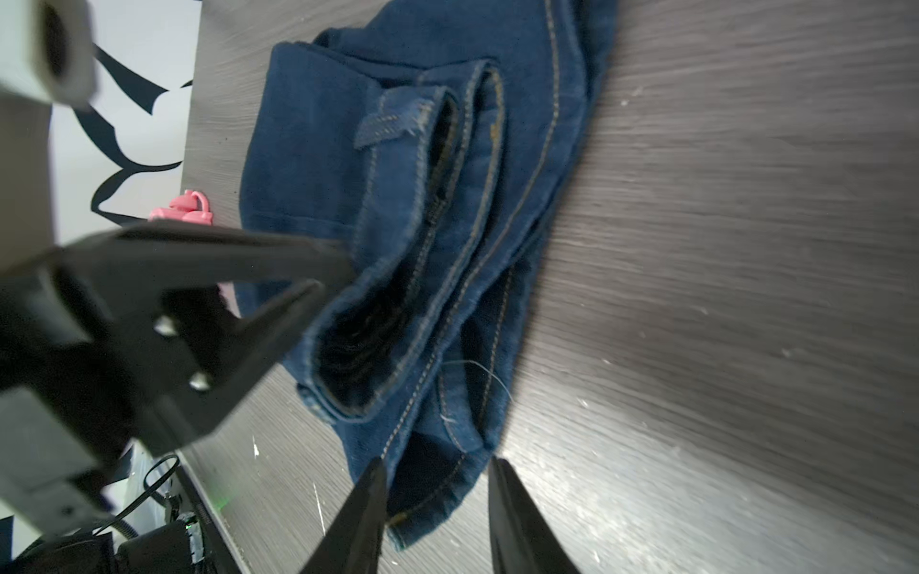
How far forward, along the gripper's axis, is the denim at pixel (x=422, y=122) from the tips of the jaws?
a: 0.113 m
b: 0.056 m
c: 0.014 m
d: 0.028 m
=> a: 0.113 m
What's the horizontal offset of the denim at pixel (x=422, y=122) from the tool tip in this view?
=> 0.007 m to the left
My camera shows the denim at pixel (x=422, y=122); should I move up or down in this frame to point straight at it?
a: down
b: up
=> b: up
